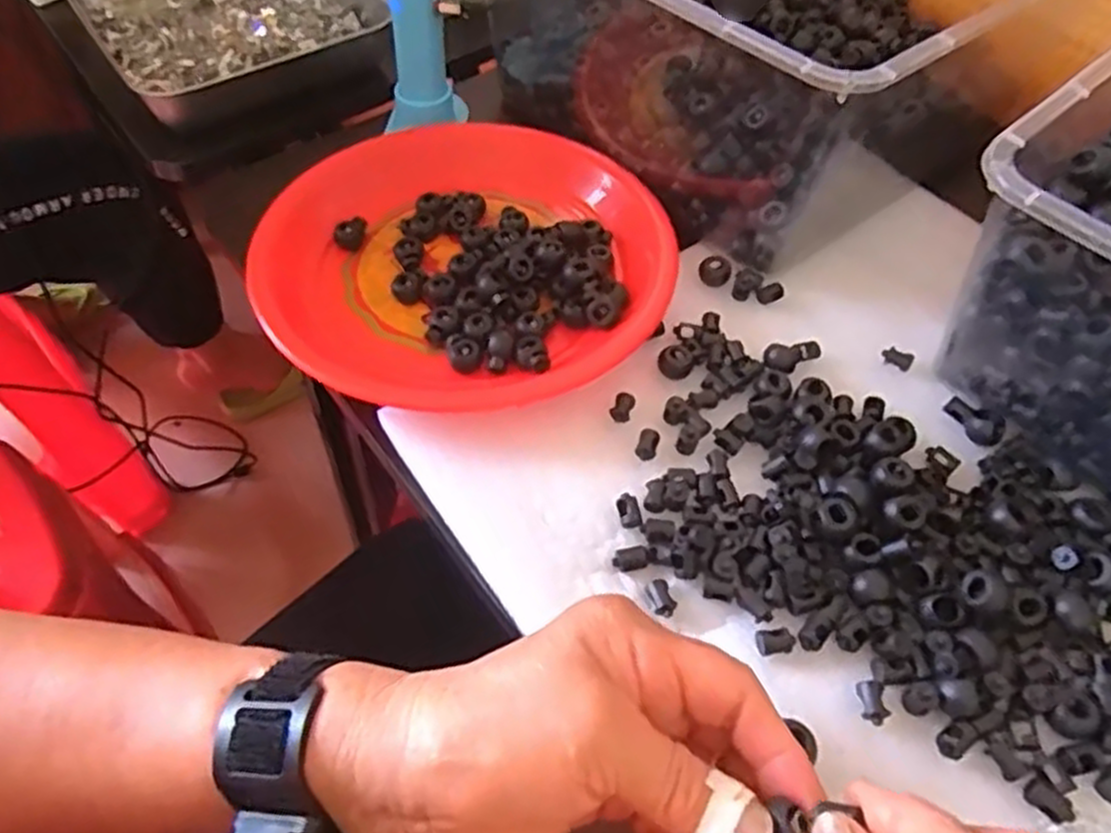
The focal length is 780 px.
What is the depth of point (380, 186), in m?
0.430
